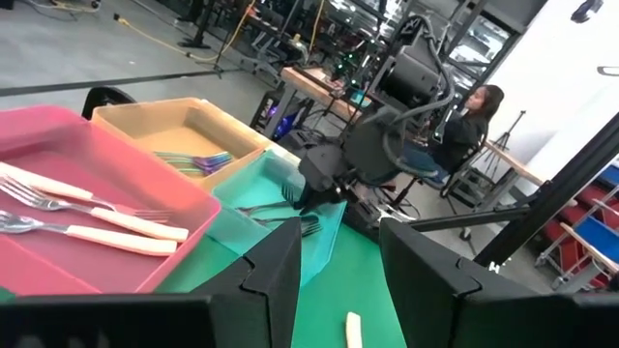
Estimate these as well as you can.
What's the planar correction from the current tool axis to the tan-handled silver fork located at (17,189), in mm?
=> left by 331 mm; down by 73 mm
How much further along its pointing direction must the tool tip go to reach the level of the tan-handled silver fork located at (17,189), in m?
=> around 0.213 m
